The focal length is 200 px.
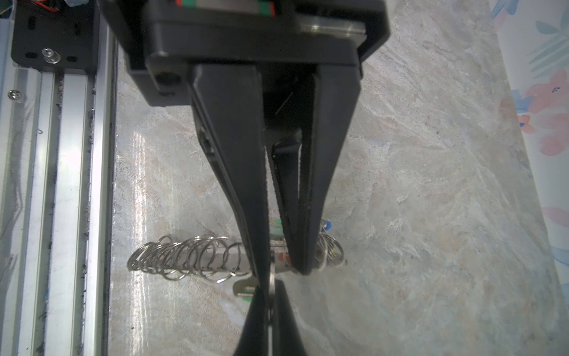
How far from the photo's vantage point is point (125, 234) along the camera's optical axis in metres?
0.21

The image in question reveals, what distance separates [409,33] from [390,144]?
0.21m

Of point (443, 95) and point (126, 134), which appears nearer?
point (126, 134)

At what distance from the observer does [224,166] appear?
6.5cm

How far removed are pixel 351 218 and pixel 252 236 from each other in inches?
9.32

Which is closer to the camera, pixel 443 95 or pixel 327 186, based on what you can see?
pixel 327 186

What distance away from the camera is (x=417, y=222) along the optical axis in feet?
0.99

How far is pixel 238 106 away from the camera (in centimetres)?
6.2

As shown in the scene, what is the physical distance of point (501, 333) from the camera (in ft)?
1.02

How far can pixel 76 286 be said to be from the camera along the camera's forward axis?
196 mm

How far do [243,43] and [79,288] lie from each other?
0.27 m

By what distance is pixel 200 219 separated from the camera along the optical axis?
23.0cm

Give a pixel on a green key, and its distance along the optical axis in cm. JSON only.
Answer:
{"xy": [244, 291], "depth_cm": 10.7}

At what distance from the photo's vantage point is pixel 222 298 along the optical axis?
0.22 meters

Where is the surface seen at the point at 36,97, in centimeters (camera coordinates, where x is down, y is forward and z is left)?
(-7.9, 20.8, 24.2)

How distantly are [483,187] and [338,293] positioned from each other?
323 mm

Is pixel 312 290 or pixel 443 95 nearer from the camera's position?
pixel 312 290

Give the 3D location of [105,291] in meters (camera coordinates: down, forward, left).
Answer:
(0.108, 0.201, 0.165)
